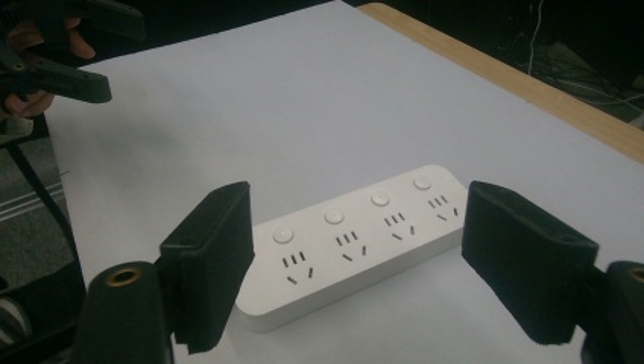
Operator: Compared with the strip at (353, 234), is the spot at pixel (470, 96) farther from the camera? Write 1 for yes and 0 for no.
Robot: 1
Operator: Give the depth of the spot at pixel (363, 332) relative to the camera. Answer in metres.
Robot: approximately 0.235m
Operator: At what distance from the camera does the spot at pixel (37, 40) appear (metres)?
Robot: approximately 0.286m
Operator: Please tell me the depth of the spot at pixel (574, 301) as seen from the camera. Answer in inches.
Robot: approximately 2.7in
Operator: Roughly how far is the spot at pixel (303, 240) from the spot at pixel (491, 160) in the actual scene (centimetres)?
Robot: approximately 23.5cm
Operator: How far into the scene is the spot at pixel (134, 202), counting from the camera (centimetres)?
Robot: approximately 30.6cm
